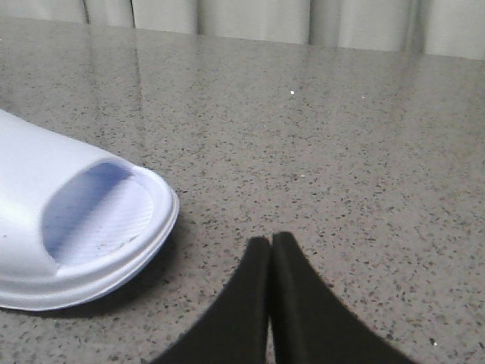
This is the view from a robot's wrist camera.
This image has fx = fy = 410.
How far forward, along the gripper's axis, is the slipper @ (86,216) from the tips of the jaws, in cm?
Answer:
8.3 cm
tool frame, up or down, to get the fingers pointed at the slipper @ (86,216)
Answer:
down
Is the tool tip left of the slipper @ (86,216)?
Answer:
no
